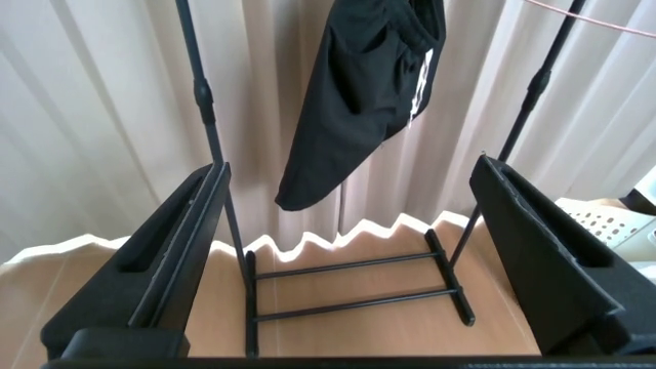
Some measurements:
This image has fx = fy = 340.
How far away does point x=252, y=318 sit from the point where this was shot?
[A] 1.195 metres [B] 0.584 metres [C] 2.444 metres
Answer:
[A] 1.195 metres
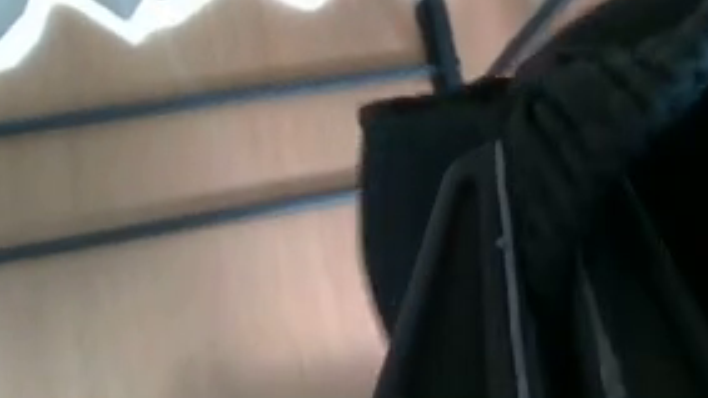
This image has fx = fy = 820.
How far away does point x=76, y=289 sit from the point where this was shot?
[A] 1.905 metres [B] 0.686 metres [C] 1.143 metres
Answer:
[C] 1.143 metres
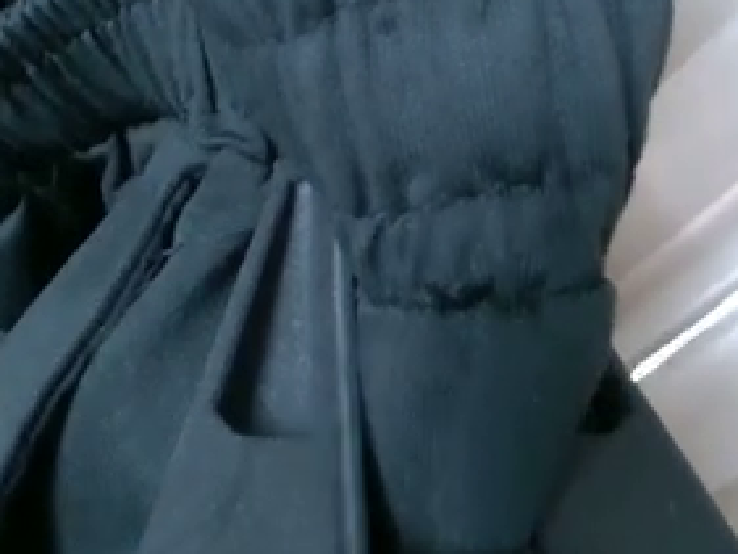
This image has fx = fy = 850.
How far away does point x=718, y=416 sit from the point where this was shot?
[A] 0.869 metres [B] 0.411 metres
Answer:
[A] 0.869 metres
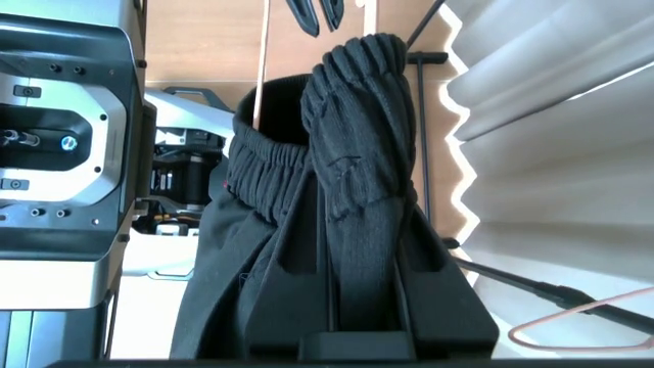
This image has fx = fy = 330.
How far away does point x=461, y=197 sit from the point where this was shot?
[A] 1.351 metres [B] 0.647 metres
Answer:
[A] 1.351 metres
